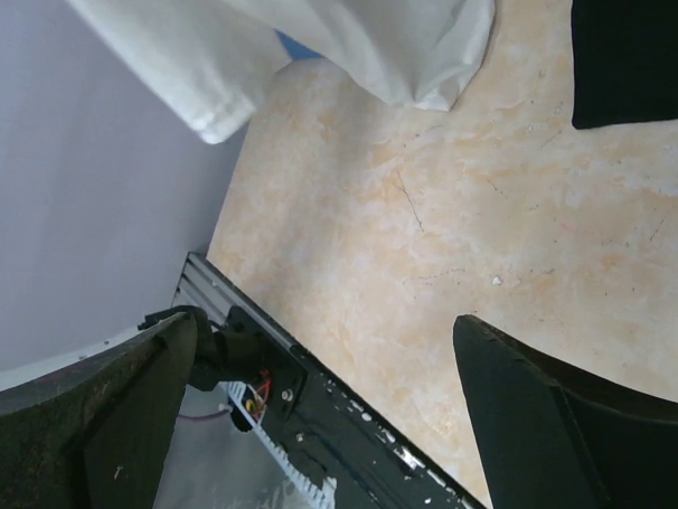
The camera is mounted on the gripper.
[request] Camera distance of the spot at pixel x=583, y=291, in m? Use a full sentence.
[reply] The spot at pixel x=583, y=291 is at a depth of 0.31 m.
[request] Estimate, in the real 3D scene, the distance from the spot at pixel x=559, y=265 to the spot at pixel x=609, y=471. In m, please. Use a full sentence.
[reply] The real-world distance between the spot at pixel x=559, y=265 and the spot at pixel x=609, y=471 is approximately 0.29 m.
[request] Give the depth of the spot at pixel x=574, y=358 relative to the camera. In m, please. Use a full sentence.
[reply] The spot at pixel x=574, y=358 is at a depth of 0.31 m.
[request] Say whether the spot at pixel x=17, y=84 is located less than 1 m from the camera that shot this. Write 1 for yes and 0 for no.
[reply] 1
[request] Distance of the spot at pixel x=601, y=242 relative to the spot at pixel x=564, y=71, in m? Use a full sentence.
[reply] The estimated distance from the spot at pixel x=601, y=242 to the spot at pixel x=564, y=71 is 0.15 m.
